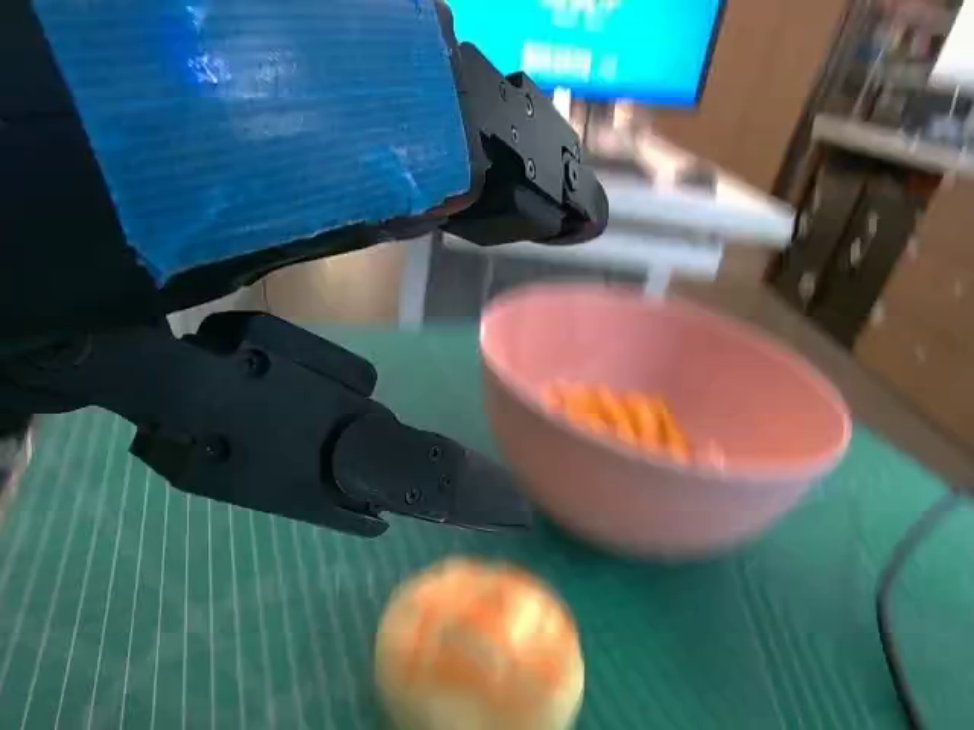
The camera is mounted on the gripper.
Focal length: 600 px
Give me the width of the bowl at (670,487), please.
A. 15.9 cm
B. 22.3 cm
A

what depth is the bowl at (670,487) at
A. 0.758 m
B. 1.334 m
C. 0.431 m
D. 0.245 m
D

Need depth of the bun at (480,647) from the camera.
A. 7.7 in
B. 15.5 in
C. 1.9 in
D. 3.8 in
A

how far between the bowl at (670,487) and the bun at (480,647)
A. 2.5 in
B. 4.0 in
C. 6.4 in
B

